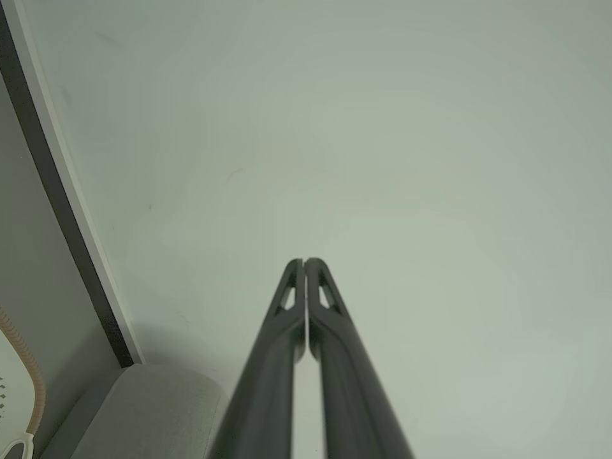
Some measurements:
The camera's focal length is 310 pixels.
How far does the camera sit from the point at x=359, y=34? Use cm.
~47.8 centimeters
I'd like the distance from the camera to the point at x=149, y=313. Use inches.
~28.5 inches
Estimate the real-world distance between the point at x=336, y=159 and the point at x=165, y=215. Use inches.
~13.7 inches
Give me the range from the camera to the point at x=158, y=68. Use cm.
~49.7 centimeters
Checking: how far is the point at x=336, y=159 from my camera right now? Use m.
~0.562 meters
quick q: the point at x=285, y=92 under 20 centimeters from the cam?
nope
